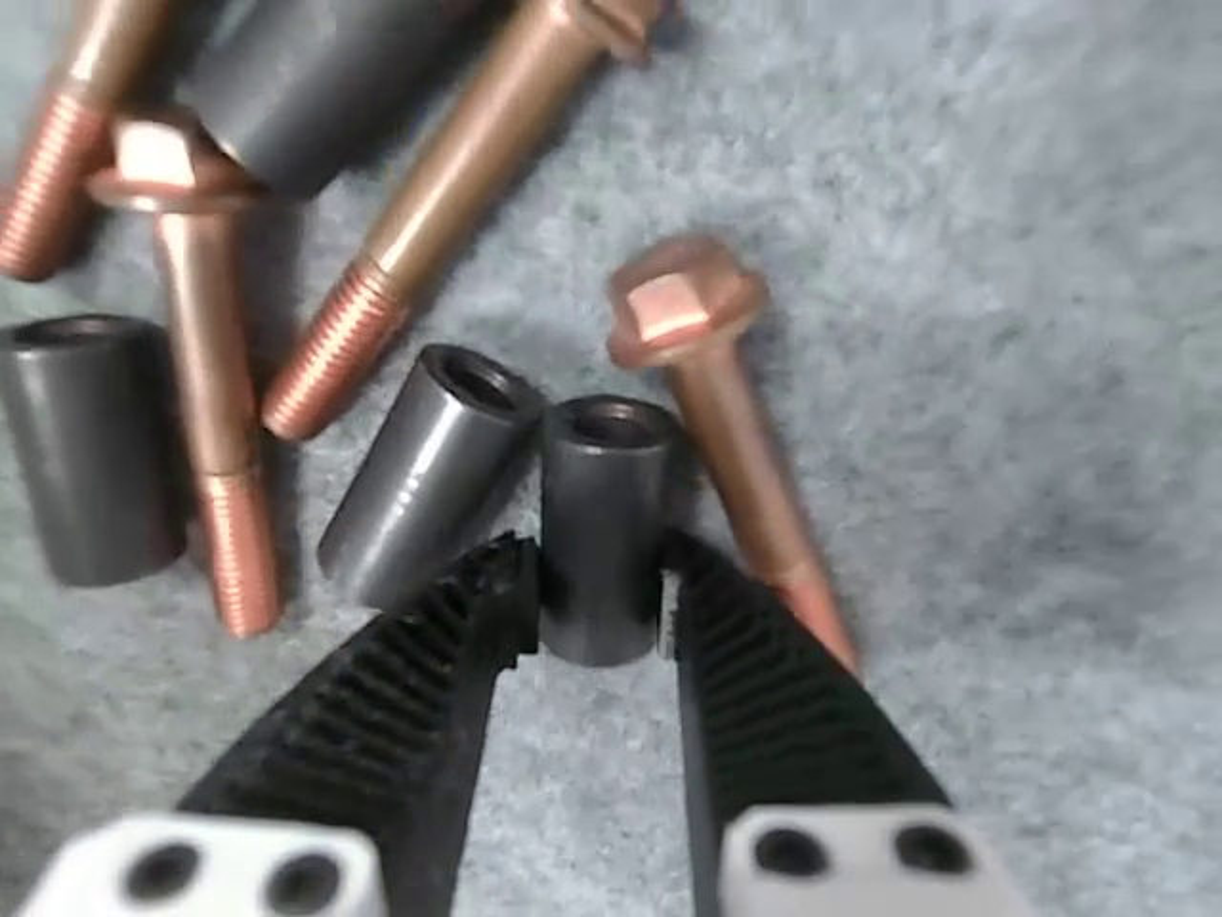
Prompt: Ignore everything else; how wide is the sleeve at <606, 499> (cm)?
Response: 1.7 centimeters

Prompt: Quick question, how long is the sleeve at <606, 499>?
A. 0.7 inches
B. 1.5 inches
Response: B.

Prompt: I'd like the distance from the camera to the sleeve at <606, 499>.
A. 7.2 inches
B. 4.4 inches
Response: B.

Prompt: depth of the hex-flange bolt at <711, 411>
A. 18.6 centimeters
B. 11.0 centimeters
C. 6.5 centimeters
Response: B.

